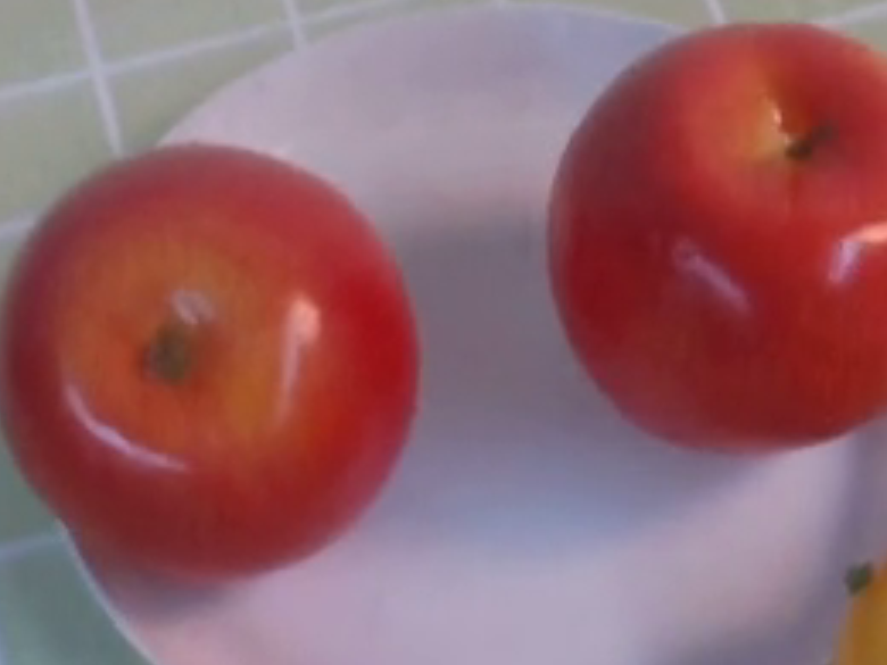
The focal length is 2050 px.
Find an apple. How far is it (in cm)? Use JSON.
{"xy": [206, 359], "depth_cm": 35.5}
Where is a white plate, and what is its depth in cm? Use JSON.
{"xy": [568, 598], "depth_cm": 40.9}
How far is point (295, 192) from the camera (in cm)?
37.2
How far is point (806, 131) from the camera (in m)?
0.369
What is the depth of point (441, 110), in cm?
46.7
